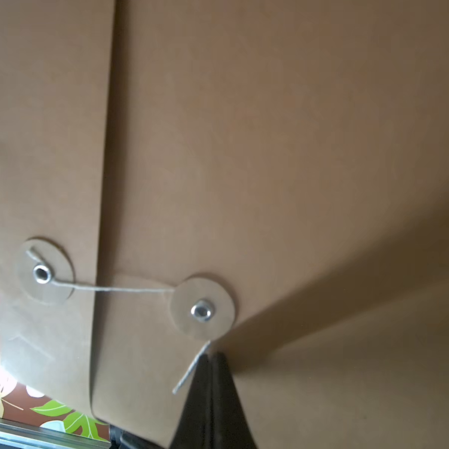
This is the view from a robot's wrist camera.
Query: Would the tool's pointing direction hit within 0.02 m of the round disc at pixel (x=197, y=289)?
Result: Nope.
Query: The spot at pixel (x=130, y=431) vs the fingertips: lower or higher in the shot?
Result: The spot at pixel (x=130, y=431) is lower in the shot.
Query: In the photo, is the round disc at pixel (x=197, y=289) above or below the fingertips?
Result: In the photo, the round disc at pixel (x=197, y=289) is above the fingertips.
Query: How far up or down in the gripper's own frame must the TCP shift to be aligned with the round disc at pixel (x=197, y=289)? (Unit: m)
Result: Go 0.031 m up.
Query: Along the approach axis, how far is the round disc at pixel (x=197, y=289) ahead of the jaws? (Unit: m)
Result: Close to 0.005 m.
